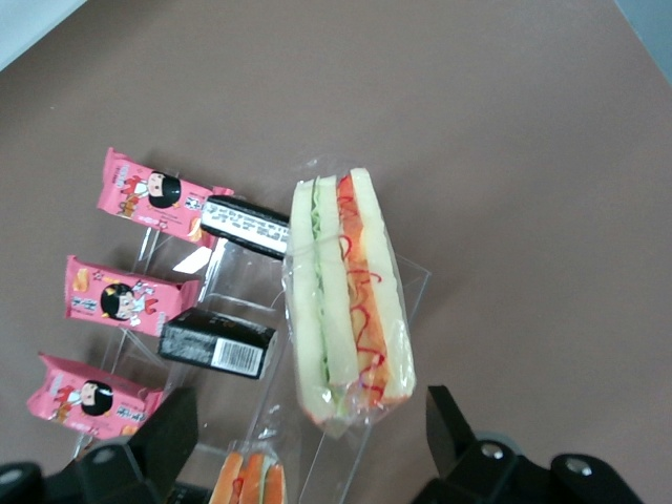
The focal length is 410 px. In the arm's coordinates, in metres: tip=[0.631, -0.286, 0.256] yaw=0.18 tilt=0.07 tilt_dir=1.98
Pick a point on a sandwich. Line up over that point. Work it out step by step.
Sandwich: pixel (345, 295)
Spot straight below the gripper: (318, 378)
Gap right in the image ≈ 0.012 m
Gap up in the image ≈ 0.029 m
Image right, in the arm's axes = (cos(yaw), sin(yaw)) = (cos(0.18), sin(0.18)) = (0.984, 0.179)
Image up, in the arm's axes = (-sin(yaw), cos(yaw)) = (-0.179, 0.984)
Move = gap right * image right + gap up * image up = 0.012 * (0.984, 0.179) + 0.029 * (-0.179, 0.984) = (0.007, 0.031) m
New position = tip + move = (0.631, -0.286) + (0.007, 0.031) = (0.638, -0.255) m
Length of the move = sqrt(0.007^2 + 0.031^2) = 0.032 m
Lined up already (within 0.02 m)? 0.032 >= 0.02, so no
